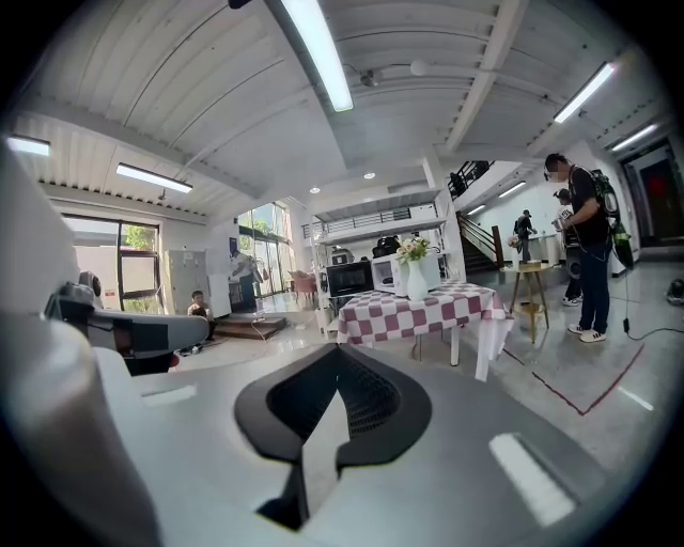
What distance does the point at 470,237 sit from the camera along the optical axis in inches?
197.21

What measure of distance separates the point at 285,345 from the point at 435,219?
275.0cm

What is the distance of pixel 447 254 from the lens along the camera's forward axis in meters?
2.20

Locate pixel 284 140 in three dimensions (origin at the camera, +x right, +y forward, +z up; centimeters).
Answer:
(-78.3, 187.5, 179.1)

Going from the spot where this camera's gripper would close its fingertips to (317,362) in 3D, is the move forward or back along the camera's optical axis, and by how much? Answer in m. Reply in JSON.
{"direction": "back", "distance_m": 0.020}

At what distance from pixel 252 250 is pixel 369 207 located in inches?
162.18

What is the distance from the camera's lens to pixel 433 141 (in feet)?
7.05

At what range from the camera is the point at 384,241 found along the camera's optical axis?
2644 millimetres

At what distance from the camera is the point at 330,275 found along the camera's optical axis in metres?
1.22

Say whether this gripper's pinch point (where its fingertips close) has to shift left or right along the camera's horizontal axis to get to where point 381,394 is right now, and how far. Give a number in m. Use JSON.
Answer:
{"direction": "right", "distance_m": 0.027}

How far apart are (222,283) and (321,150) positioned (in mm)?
3747

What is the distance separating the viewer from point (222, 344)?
2.28 m

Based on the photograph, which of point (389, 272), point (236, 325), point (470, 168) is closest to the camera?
point (389, 272)

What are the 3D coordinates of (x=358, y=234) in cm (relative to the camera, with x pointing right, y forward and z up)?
(25.0, 215.5, 43.8)

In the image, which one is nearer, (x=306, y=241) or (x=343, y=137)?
(x=343, y=137)

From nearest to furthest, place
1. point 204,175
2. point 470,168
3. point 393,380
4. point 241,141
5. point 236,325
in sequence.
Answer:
point 393,380 < point 241,141 < point 204,175 < point 236,325 < point 470,168

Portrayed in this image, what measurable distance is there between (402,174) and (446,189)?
9.619 ft

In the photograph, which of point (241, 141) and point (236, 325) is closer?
point (241, 141)

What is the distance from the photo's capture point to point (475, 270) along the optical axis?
4.28 meters

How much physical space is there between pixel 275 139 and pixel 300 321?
122.77 inches

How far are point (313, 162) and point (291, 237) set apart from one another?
132.46 inches

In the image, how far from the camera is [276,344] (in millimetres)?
2240

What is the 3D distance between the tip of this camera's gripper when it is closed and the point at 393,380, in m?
0.05

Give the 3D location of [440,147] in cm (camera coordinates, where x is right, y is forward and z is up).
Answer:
(179.6, 220.7, 212.0)

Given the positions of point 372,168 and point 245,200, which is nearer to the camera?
point 372,168

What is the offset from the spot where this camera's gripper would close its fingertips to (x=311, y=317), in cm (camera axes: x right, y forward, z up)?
(-55.6, 295.8, -95.7)

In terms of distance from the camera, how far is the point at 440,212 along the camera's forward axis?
2256mm
